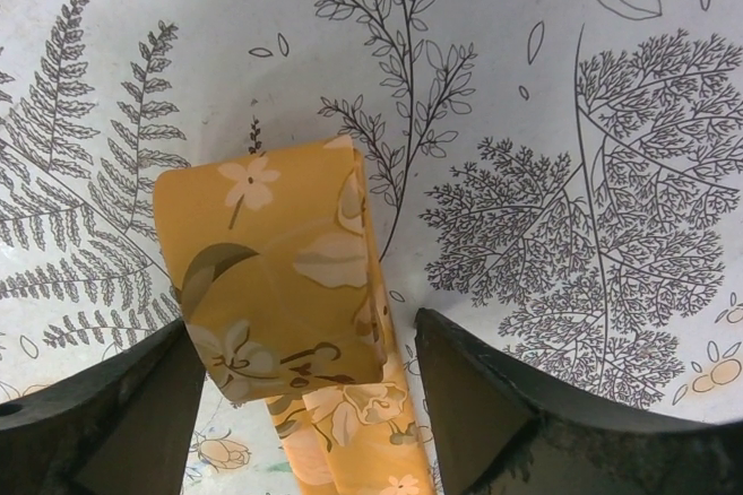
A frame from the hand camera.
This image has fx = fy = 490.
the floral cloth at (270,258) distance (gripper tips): 6 centimetres
